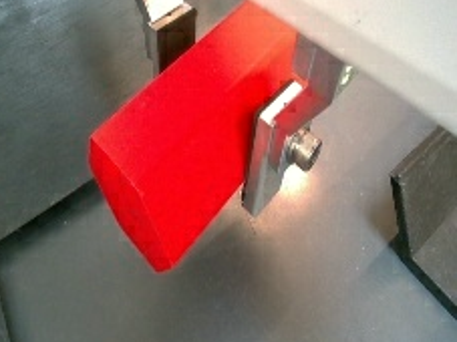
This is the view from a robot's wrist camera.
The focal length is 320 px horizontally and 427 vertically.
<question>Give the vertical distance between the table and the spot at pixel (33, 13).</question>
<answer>69 millimeters</answer>
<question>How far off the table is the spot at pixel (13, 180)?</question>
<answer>25 millimeters</answer>
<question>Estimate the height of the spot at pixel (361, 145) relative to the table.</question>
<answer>0 millimeters</answer>
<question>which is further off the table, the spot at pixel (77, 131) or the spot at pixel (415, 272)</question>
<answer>the spot at pixel (77, 131)</answer>
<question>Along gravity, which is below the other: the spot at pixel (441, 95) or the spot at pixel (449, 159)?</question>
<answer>the spot at pixel (449, 159)</answer>
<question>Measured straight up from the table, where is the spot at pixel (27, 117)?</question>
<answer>40 millimeters</answer>
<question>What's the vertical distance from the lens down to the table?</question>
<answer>169 millimeters</answer>
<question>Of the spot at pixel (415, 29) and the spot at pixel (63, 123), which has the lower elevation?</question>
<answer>the spot at pixel (63, 123)</answer>
